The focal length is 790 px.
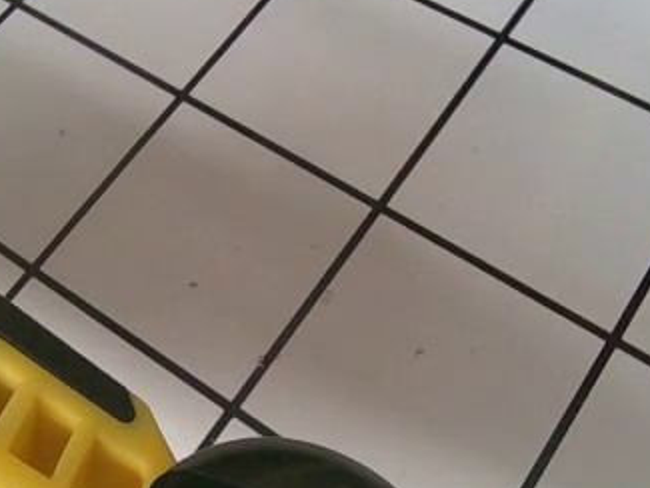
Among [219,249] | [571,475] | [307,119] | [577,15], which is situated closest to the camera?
[571,475]

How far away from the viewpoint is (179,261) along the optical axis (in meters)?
0.309

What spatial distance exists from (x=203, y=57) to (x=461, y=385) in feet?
0.593

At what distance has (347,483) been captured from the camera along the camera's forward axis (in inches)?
4.16

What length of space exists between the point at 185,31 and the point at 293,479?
0.292m

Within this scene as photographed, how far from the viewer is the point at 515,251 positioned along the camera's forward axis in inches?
12.40

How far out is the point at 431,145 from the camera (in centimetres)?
33.5

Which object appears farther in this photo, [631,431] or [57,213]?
[57,213]

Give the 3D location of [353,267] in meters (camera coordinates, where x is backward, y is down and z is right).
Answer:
(-0.310, 0.009, 0.010)

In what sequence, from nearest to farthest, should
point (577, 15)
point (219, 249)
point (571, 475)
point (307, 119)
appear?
point (571, 475) → point (219, 249) → point (307, 119) → point (577, 15)

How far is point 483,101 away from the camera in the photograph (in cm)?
34.5

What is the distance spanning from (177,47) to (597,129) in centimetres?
18.2

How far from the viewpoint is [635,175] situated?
1.086 ft

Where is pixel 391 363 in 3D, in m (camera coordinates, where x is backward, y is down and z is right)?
(-0.294, 0.044, 0.024)

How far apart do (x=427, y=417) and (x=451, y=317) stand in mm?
40

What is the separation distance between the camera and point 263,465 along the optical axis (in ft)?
0.343

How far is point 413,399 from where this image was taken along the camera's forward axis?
0.288 meters

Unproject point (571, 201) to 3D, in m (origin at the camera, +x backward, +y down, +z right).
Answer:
(-0.325, -0.016, 0.096)

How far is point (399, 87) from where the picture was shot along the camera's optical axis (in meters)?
0.348

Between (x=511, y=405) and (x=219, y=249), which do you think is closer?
(x=511, y=405)

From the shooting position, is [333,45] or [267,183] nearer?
[267,183]

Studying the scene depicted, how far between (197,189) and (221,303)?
5.2 centimetres

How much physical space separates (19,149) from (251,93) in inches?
4.05
